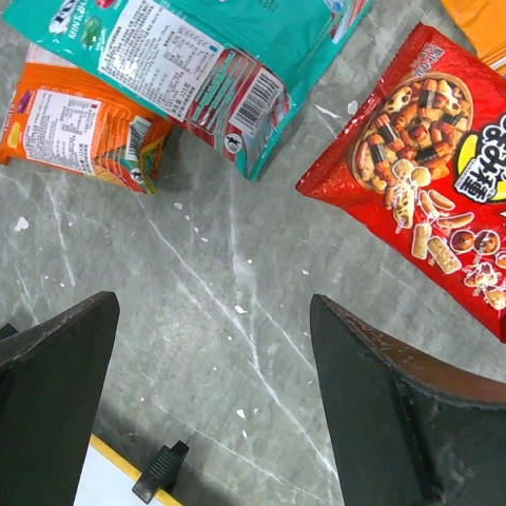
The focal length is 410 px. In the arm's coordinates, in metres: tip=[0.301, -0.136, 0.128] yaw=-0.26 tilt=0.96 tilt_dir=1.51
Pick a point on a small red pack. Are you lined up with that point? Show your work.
Small red pack: pixel (448, 162)
Where the gripper would land if it went straight down: (287, 297)
Error right in the image ≈ 0.088 m
Error up in the image ≈ 0.069 m
Image right, in the arm's axes = (cos(yaw), sin(yaw)) = (cos(-0.26), sin(-0.26)) = (0.966, -0.257)
Image up, in the arm's axes = (-sin(yaw), cos(yaw)) = (0.257, 0.966)
Move = error right · image right + error up · image up = 0.088 · (0.966, -0.257) + 0.069 · (0.257, 0.966) = (0.103, 0.044) m
Target = tip + move = (0.301, -0.136) + (0.103, 0.044) = (0.404, -0.092) m
Length of the move = √(0.103² + 0.044²) = 0.112 m
Lined up (within 0.02 m)? 0.112 ≥ 0.02, so no
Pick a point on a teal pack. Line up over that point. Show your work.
Teal pack: pixel (228, 69)
Where the gripper would land if it went straight down: (287, 297)
Error right in the image ≈ -0.025 m
Error up in the image ≈ 0.131 m
Image right, in the arm's axes = (cos(yaw), sin(yaw)) = (cos(-0.26), sin(-0.26)) = (0.966, -0.257)
Image up, in the arm's axes = (-sin(yaw), cos(yaw)) = (0.257, 0.966)
Move = error right · image right + error up · image up = -0.025 · (0.966, -0.257) + 0.131 · (0.257, 0.966) = (0.010, 0.133) m
Target = tip + move = (0.301, -0.136) + (0.010, 0.133) = (0.311, -0.003) m
Length of the move = √(0.010² + 0.133²) = 0.133 m
Lined up before moving (within 0.02 m)? 0.133 ≥ 0.02, so no
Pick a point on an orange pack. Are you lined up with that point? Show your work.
Orange pack: pixel (72, 123)
Where the gripper would land if it went straight down: (287, 297)
Error right in the image ≈ -0.129 m
Error up in the image ≈ 0.111 m
Image right, in the arm's axes = (cos(yaw), sin(yaw)) = (cos(-0.26), sin(-0.26)) = (0.966, -0.257)
Image up, in the arm's axes = (-sin(yaw), cos(yaw)) = (0.257, 0.966)
Move = error right · image right + error up · image up = -0.129 · (0.966, -0.257) + 0.111 · (0.257, 0.966) = (-0.096, 0.140) m
Target = tip + move = (0.301, -0.136) + (-0.096, 0.140) = (0.205, 0.004) m
Length of the move = √((-0.096)² + 0.140²) = 0.170 m
Lined up (within 0.02 m)? 0.170 ≥ 0.02, so no
